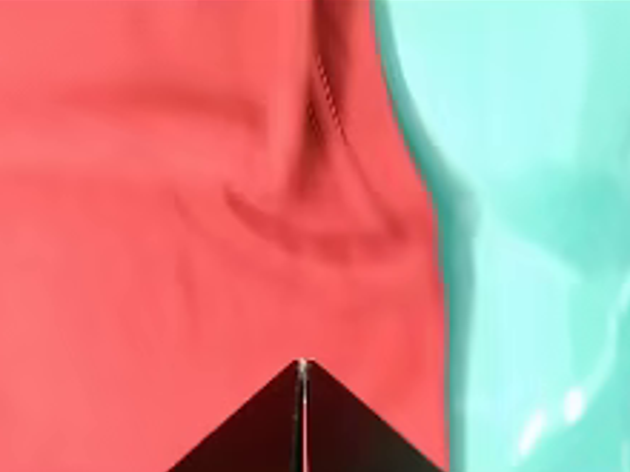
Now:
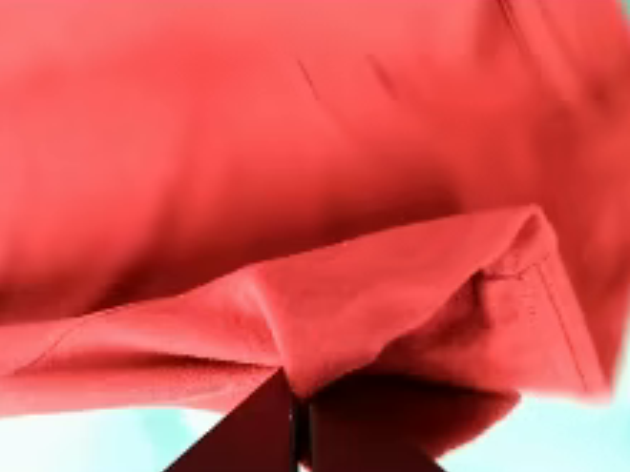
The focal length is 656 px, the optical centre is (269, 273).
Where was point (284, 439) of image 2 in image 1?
on the gripper
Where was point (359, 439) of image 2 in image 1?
on the gripper
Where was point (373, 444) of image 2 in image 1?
on the gripper
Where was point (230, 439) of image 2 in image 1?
on the gripper
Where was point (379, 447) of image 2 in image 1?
on the gripper
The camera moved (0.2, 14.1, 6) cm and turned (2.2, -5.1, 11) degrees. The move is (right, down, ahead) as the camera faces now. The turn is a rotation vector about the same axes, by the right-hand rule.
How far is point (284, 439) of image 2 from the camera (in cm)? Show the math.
In image 1: it moves with the camera, so can't triangulate
Estimated depth ≈ 12.5 cm
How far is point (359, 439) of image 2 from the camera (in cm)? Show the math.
In image 1: it moves with the camera, so can't triangulate
Estimated depth ≈ 11.8 cm
